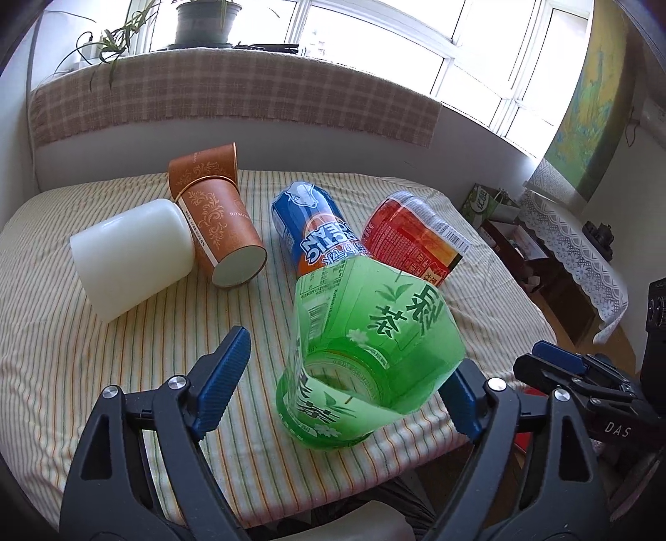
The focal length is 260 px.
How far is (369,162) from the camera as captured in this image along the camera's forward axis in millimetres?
552

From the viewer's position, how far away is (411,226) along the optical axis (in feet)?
0.746

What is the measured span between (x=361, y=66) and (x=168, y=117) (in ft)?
3.597

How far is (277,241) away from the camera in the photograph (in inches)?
10.57

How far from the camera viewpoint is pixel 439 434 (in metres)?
0.156

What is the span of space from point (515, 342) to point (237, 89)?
1.864 ft

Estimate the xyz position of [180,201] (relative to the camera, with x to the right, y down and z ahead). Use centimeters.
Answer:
(-13.5, -5.4, 19.1)

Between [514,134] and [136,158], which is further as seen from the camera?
[514,134]

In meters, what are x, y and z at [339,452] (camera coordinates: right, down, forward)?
(0.003, 0.126, 0.137)

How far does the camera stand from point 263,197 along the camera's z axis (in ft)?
1.052

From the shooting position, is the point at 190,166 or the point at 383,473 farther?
the point at 190,166

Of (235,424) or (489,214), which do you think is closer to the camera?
(235,424)

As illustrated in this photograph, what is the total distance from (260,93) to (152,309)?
39.1 cm

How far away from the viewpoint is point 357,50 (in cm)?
93.9

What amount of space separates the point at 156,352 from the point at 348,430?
0.148 m

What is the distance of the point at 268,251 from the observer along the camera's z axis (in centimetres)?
25.4

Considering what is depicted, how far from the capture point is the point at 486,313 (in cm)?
27.3
